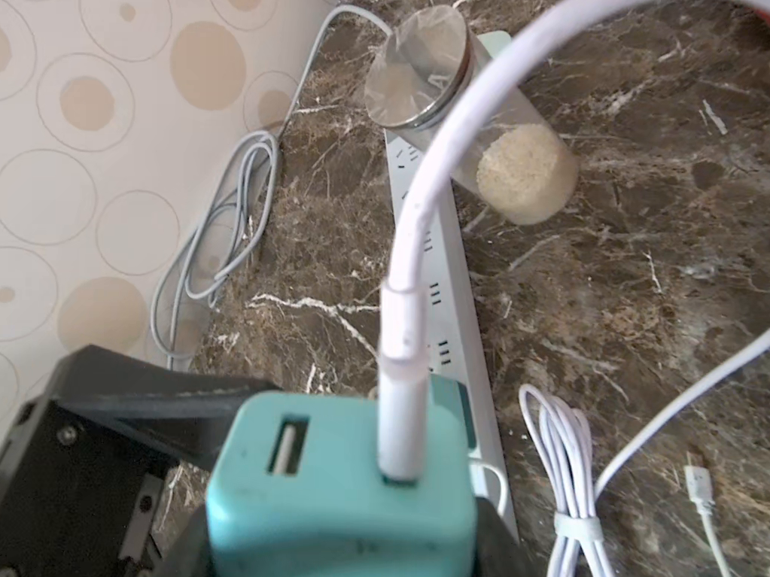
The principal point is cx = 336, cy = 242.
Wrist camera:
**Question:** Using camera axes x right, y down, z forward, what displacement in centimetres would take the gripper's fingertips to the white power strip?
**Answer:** (7.8, 2.2, 24.9)

